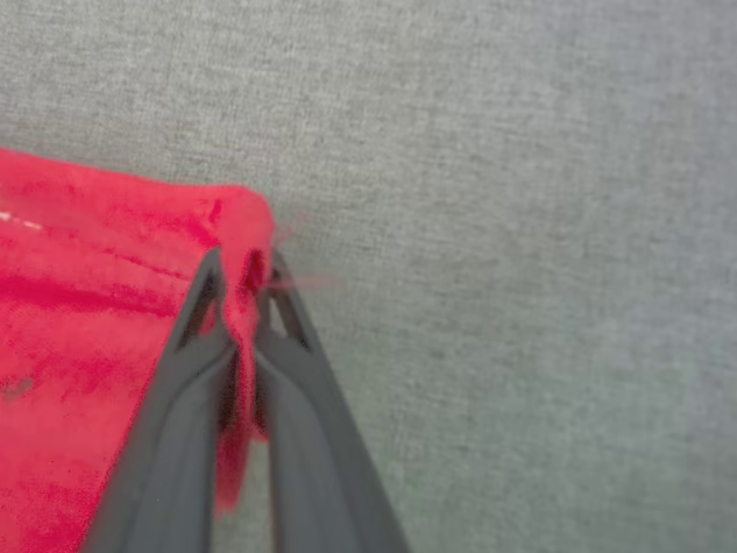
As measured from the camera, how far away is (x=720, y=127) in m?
0.154

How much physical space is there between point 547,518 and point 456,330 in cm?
4.5

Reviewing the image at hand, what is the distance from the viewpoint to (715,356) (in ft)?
0.483

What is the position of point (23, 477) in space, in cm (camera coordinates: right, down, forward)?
(-8.3, 5.0, 12.7)

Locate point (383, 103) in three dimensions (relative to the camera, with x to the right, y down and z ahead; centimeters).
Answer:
(0.4, -4.5, 14.7)

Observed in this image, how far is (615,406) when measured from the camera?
144 mm

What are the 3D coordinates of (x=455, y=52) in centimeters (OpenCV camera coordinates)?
(2.2, -5.8, 15.1)

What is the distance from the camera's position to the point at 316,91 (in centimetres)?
14.5

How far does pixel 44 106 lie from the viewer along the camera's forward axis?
13.8cm

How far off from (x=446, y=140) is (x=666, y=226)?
2.14 inches

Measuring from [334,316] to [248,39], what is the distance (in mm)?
78

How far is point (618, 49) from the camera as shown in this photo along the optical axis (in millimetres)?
155

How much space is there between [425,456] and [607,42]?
0.112 m

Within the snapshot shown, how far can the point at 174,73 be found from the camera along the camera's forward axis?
0.468 feet

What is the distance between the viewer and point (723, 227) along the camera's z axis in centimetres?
15.1

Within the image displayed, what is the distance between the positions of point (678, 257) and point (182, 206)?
0.117m

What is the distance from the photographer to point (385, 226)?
0.468ft
